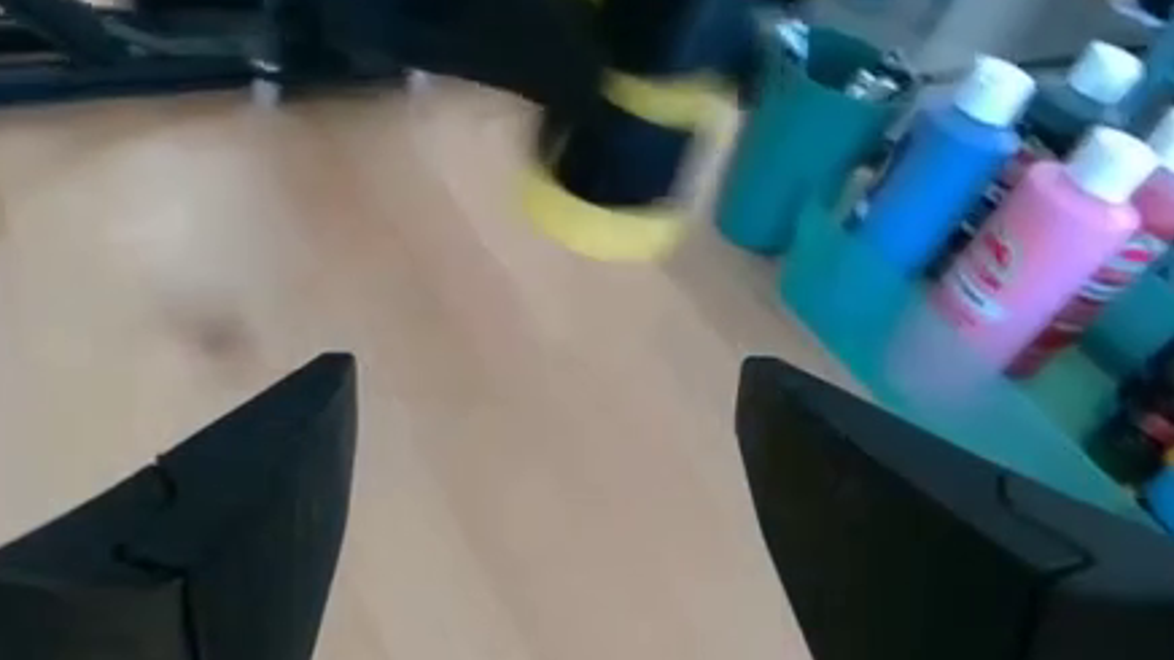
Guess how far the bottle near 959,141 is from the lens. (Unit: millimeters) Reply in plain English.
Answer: Close to 416 millimeters.
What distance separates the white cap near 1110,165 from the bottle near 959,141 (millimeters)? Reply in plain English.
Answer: Around 61 millimeters, point to point.
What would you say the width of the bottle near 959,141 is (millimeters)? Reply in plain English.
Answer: That'd be about 42 millimeters.
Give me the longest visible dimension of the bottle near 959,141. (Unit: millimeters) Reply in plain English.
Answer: 108 millimeters or so.
